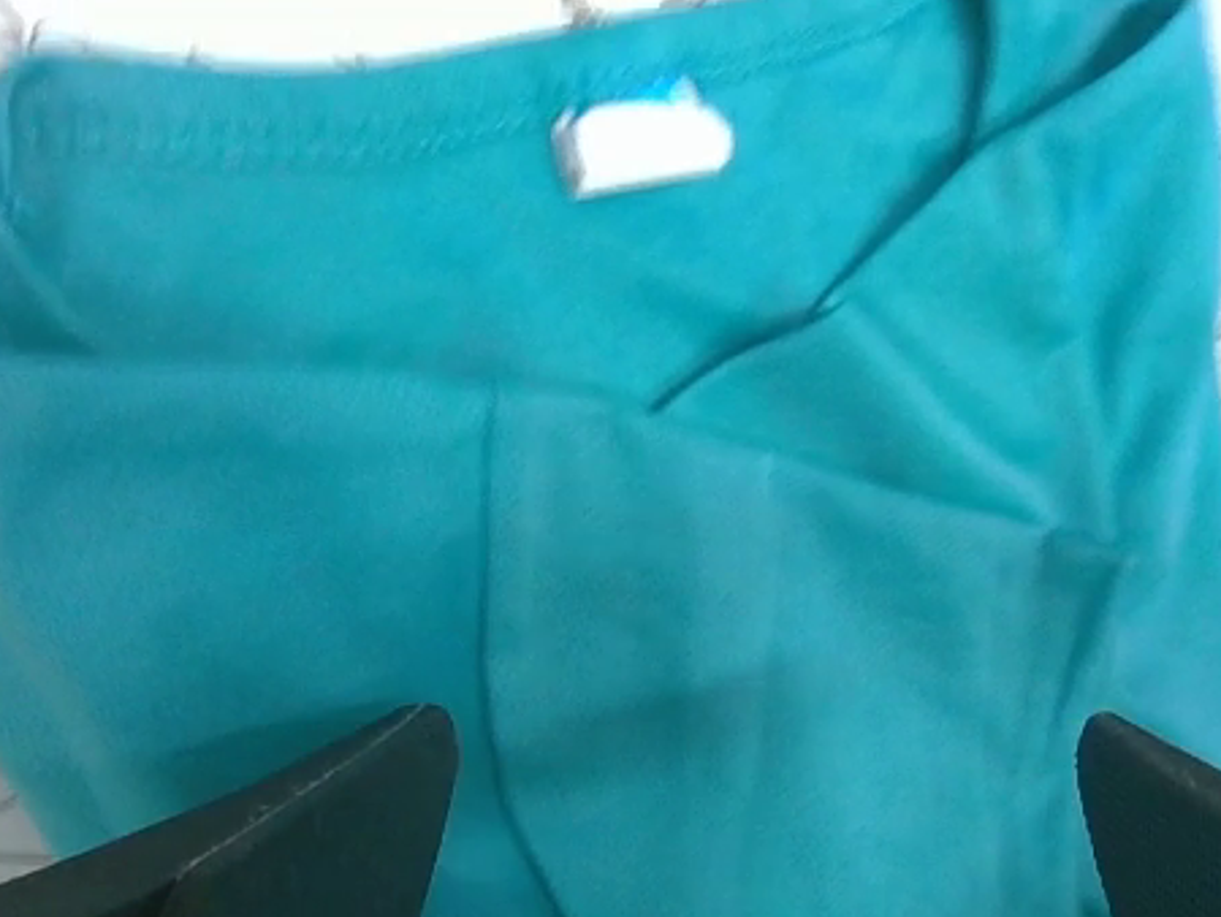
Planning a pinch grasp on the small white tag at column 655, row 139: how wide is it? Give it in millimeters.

Approx. 14mm

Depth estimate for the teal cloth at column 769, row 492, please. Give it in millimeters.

Approx. 181mm

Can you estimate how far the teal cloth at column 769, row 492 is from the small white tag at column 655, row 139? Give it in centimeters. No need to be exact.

Approx. 6cm

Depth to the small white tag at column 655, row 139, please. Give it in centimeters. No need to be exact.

Approx. 18cm

